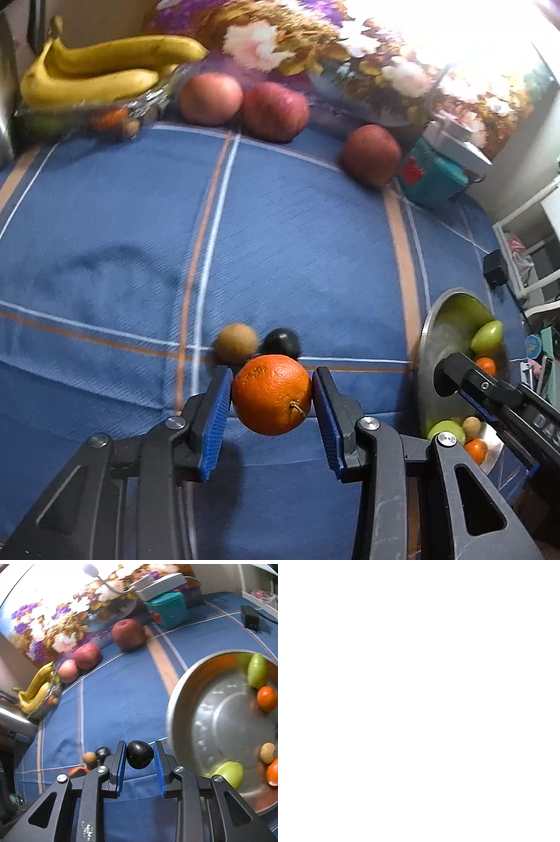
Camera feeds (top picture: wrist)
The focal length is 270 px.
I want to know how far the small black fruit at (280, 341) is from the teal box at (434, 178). Around 31.6 centimetres.
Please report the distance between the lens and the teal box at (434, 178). Around 30.5 centimetres.
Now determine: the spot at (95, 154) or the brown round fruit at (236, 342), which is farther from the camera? The spot at (95, 154).
